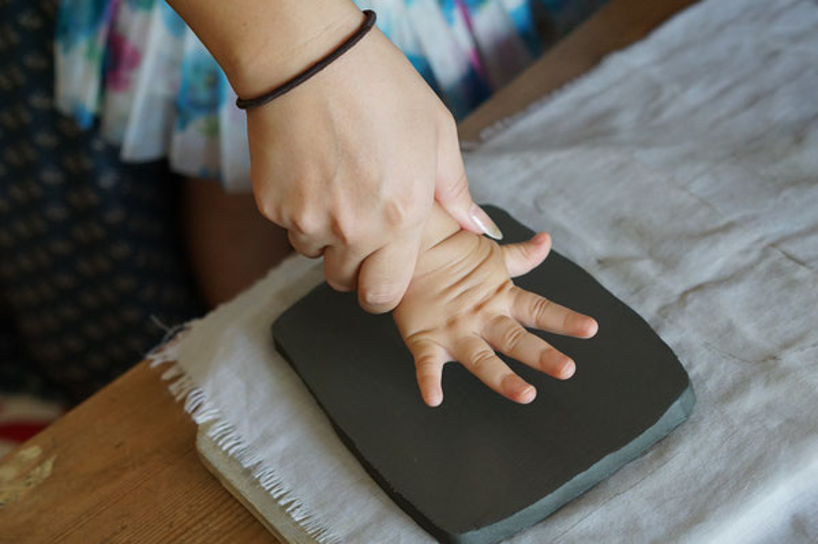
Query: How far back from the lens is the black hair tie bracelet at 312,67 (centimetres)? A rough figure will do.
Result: 42 cm
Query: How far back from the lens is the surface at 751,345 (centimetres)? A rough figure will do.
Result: 46 cm
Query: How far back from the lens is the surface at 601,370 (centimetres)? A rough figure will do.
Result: 45 cm
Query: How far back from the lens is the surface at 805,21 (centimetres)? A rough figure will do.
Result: 60 cm
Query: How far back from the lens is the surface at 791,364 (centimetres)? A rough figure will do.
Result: 45 cm
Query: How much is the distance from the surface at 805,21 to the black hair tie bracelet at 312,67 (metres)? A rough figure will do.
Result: 0.29 m
